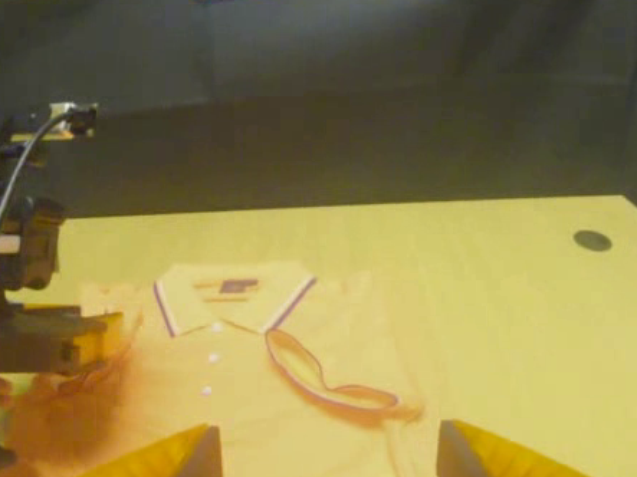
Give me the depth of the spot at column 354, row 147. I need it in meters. about 0.635m
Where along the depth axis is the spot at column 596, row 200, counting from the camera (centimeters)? about 63.3cm
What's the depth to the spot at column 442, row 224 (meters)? about 0.593m
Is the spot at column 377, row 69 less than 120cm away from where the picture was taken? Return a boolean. true
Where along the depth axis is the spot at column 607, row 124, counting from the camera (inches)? about 23.9in
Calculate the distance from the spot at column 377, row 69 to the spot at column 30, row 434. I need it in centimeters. about 61.2cm
